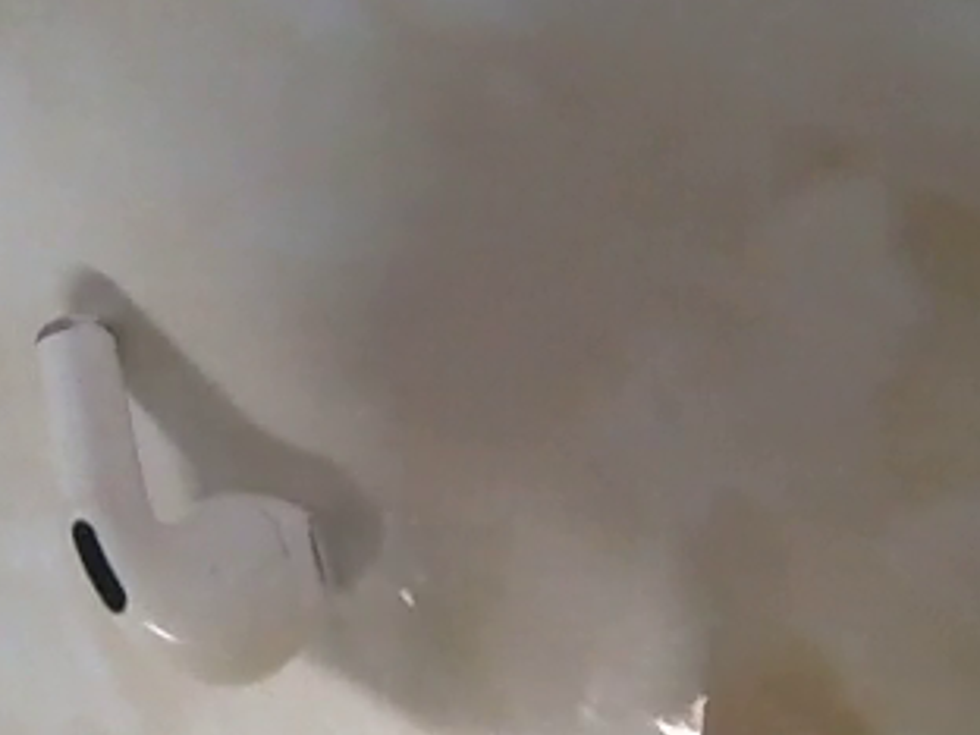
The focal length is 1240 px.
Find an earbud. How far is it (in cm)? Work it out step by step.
Position in the image: (221, 582)
Edges: (52, 417), (299, 648)
Size in pixels = √((299 - 52)² + (648 - 417)²) = 338 px
True size ≈ 2.7 cm
Distance = focal length · true size / size in pixels = 1240 · 2.7 / 338 = 9.9 cm
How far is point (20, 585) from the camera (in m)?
0.117
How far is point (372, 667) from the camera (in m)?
0.107
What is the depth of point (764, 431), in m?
0.089
